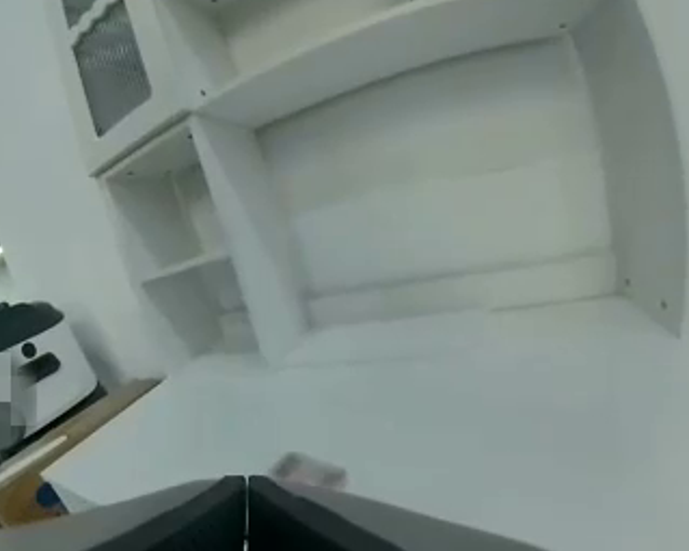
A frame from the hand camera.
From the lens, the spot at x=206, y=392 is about 0.56 m away.
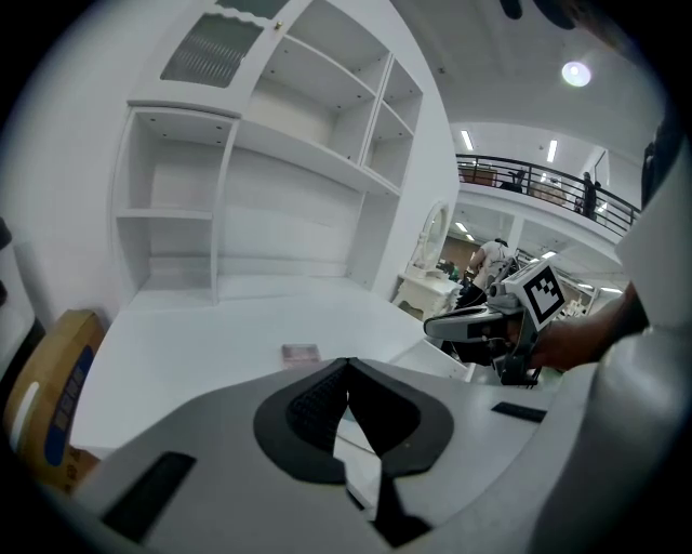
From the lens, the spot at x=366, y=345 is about 0.44 m away.
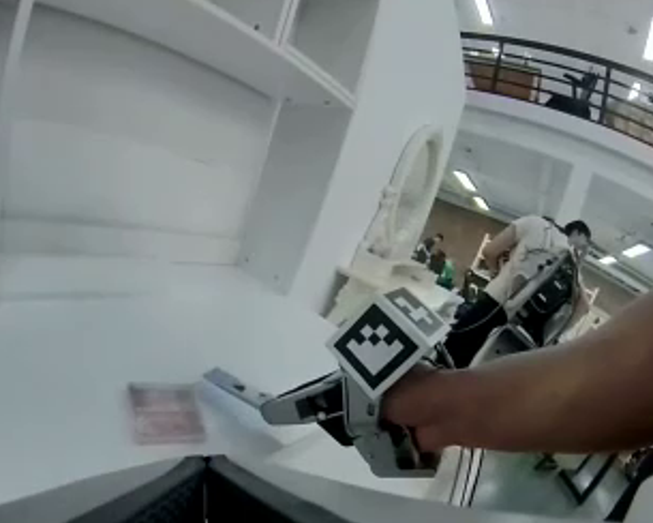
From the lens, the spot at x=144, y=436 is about 0.25 m away.
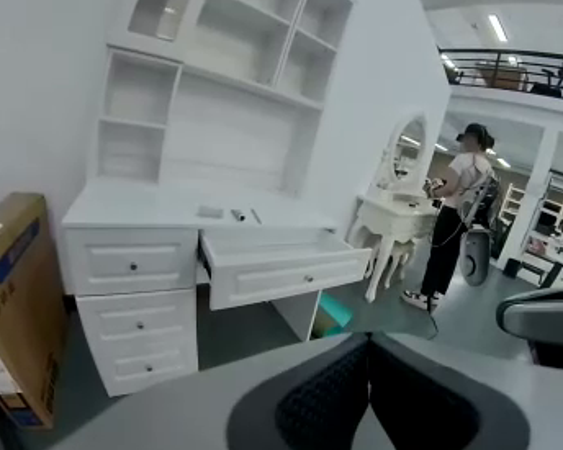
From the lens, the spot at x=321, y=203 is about 1.81 m away.
